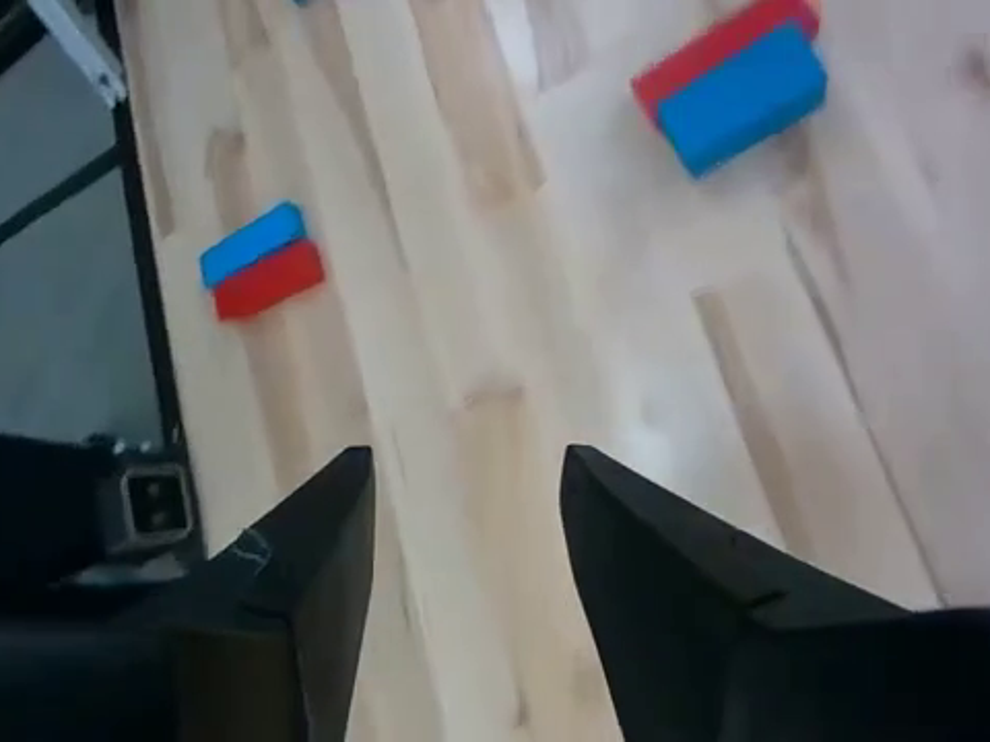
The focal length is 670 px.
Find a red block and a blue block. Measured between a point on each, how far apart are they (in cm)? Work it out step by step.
Red block: pixel (283, 275), depth ≈ 40.0 cm
Blue block: pixel (745, 102), depth ≈ 27.1 cm
Offset in the image plane ≈ 22.1 cm
Depth offset = 40.0 − 27.1 = 12.9 cm
Straight-line distance = √(offset in the image plane² + depth offset²) = √(22.1² + 12.9²) = 25.6 cm
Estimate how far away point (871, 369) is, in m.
0.266
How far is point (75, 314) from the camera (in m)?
1.831
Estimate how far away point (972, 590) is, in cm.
24.4
